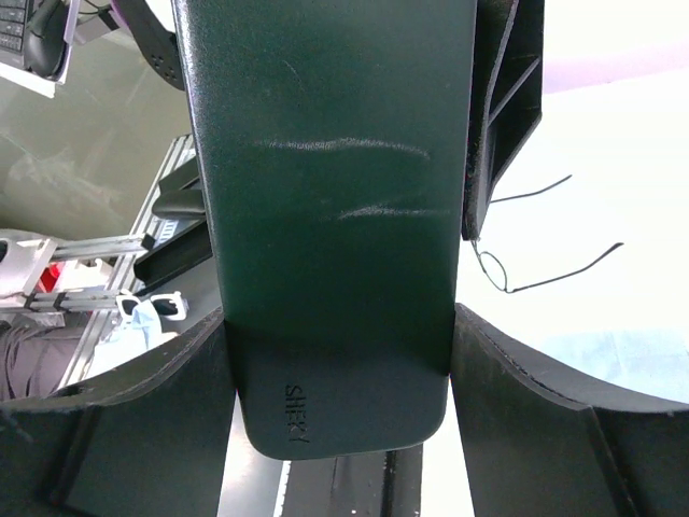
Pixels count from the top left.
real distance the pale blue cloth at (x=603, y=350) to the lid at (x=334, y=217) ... 46.0 cm
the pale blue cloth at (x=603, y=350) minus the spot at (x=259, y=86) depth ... 35.8 cm
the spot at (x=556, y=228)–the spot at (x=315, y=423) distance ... 51.3 cm
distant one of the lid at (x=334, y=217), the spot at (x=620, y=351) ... the spot at (x=620, y=351)
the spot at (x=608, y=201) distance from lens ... 54.5 cm
